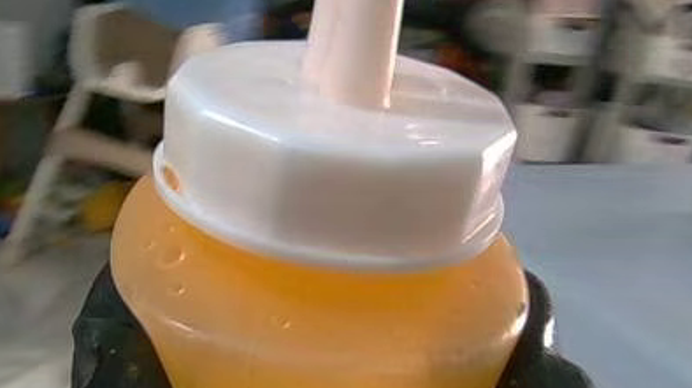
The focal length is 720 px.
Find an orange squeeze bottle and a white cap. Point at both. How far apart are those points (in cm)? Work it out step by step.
Orange squeeze bottle: pixel (317, 267), depth: about 6.4 cm
White cap: pixel (327, 151), depth: about 5.8 cm
Offset in the image plane: about 0.9 cm
Depth offset = 6.4 - 5.8 = 0.6 cm
Distance = sqrt(offset in the image plane^2 + depth offset^2) = sqrt(0.9^2 + 0.6^2) = 1.1 cm
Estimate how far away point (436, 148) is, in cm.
6.0
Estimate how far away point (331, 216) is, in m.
0.06
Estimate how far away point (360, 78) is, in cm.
6.2
